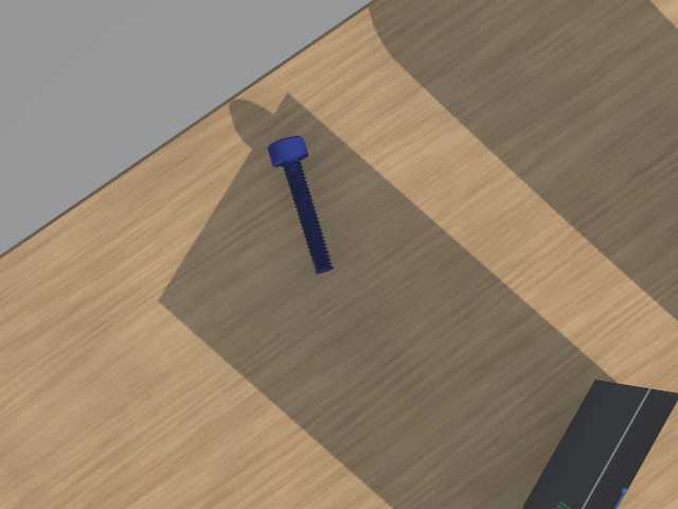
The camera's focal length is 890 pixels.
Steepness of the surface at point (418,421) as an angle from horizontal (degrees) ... 0
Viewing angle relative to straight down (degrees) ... 5
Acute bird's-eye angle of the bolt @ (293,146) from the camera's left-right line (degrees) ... 73
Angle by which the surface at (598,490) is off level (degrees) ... 90
